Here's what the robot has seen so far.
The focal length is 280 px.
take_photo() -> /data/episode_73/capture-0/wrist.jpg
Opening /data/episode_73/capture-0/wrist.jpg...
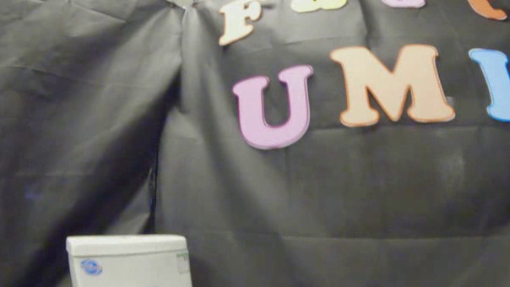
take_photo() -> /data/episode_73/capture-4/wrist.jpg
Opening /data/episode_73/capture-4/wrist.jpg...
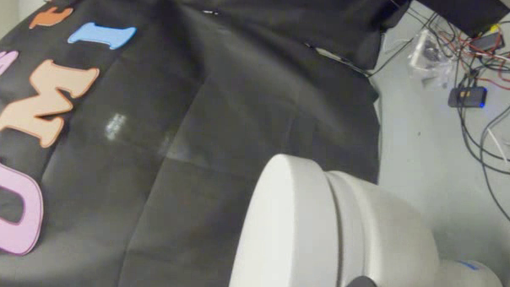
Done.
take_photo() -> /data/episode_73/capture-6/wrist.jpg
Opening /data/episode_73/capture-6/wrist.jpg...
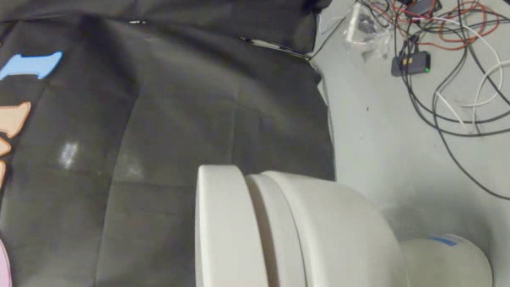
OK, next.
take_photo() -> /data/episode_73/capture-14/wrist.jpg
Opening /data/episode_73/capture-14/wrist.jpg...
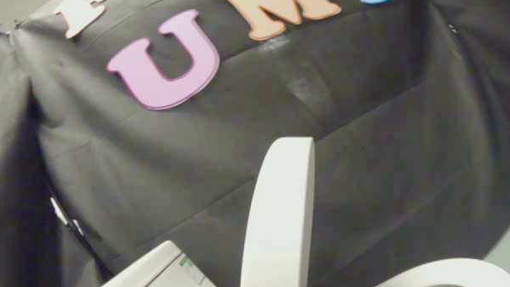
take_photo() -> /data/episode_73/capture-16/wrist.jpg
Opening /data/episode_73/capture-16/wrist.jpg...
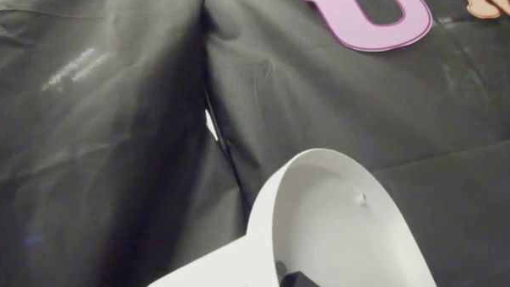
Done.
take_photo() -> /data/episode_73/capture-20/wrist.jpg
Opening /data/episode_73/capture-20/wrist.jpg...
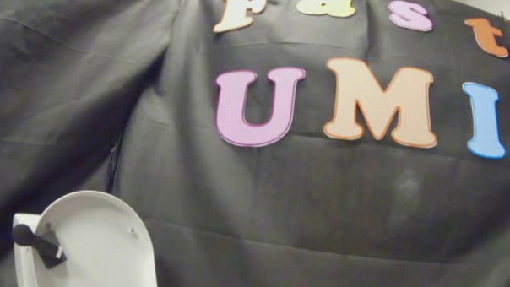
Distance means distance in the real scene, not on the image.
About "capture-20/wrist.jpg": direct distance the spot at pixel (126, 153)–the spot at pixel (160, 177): 0.183 meters
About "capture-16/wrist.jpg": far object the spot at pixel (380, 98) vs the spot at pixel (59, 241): The spot at pixel (380, 98)
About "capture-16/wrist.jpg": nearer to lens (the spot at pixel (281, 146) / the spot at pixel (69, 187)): The spot at pixel (69, 187)
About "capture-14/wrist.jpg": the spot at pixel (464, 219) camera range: 0.674 meters
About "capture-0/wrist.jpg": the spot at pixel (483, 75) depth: 0.619 meters
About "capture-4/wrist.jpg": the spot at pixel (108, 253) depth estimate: 0.589 meters
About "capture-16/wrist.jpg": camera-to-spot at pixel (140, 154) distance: 0.470 meters
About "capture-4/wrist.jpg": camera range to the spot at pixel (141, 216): 0.655 meters
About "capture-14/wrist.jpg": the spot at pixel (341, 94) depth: 0.733 meters
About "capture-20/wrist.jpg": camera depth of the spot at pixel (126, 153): 0.921 meters
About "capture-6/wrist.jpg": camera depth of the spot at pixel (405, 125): 0.536 meters
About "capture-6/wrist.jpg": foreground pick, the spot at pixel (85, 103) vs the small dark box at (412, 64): The small dark box at (412, 64)
